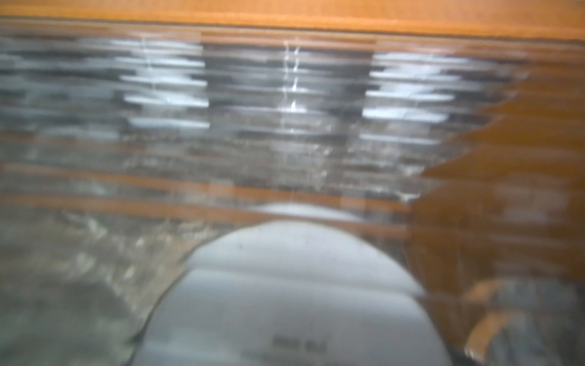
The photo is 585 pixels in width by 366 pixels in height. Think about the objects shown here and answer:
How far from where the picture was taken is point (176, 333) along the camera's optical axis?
6.9 centimetres

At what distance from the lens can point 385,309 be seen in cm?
8.5

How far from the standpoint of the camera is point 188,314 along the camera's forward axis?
8.1cm

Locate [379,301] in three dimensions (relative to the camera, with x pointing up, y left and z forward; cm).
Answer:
(-4.4, -3.8, 8.6)

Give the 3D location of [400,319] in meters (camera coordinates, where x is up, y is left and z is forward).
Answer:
(-0.049, -0.044, 0.082)

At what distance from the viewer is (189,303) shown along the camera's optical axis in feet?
0.275

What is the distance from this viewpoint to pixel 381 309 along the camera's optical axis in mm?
85

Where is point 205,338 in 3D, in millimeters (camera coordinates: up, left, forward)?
(-52, 32, 76)

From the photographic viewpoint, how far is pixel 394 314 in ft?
0.273

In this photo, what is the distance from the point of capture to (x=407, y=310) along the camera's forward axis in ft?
0.276

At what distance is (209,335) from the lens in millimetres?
77

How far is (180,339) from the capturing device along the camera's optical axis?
6.8 cm
